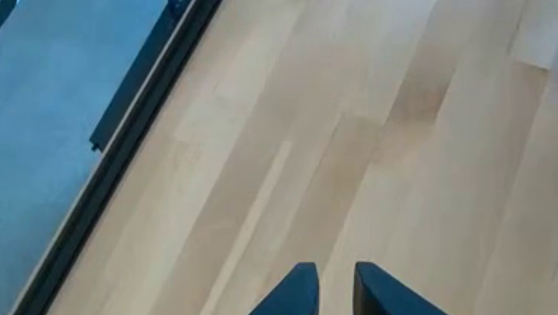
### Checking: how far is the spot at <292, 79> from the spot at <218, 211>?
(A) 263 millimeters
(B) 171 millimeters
(B) 171 millimeters

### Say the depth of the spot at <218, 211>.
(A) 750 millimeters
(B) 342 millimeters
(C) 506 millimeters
(C) 506 millimeters

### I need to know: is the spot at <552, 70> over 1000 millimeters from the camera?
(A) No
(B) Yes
(A) No

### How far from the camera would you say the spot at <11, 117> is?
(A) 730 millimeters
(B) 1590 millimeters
(B) 1590 millimeters

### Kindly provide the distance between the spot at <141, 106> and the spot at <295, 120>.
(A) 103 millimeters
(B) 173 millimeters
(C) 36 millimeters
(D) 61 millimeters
(B) 173 millimeters

